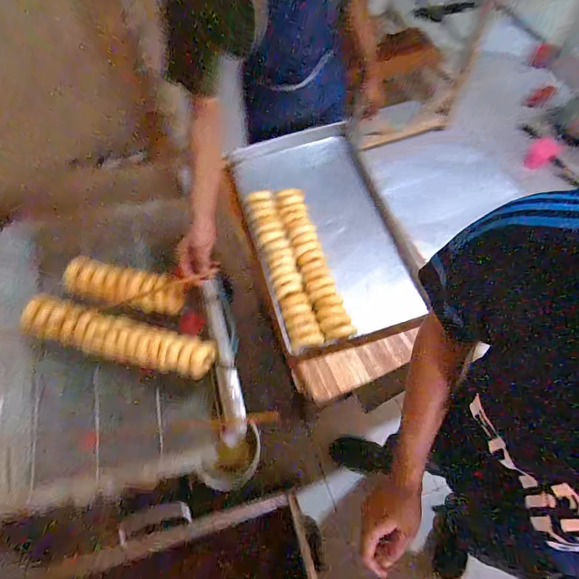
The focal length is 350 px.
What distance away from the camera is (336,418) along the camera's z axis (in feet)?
2.49

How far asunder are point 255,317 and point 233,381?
0.495 feet

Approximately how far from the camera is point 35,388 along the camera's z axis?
2.662 feet

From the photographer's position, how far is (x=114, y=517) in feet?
2.12

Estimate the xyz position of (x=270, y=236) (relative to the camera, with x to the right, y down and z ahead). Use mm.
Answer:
(-49, -137, 919)

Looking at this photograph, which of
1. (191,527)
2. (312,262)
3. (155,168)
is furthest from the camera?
(155,168)

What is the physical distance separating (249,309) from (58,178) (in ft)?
1.92

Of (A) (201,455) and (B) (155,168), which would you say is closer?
(A) (201,455)

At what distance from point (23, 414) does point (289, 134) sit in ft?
3.31

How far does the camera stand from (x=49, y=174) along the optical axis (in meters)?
0.86

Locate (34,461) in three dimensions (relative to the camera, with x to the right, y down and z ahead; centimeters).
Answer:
(-54.7, 36.9, 76.1)

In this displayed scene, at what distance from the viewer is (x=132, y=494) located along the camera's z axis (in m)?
0.67

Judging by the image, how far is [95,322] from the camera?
79.9 centimetres

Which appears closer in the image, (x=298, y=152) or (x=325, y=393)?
(x=325, y=393)

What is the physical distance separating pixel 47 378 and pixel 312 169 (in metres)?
0.95

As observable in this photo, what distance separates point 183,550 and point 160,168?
0.91 m

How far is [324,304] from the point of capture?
84.0 centimetres

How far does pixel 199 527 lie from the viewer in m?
0.64

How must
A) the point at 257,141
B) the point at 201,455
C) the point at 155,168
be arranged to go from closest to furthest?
the point at 201,455
the point at 155,168
the point at 257,141

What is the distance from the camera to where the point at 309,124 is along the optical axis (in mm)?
1079

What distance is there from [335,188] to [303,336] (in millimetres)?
582

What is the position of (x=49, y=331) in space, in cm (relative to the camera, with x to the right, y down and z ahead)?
(-56.2, 9.9, 82.9)

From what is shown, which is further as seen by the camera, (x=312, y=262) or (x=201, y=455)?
(x=312, y=262)
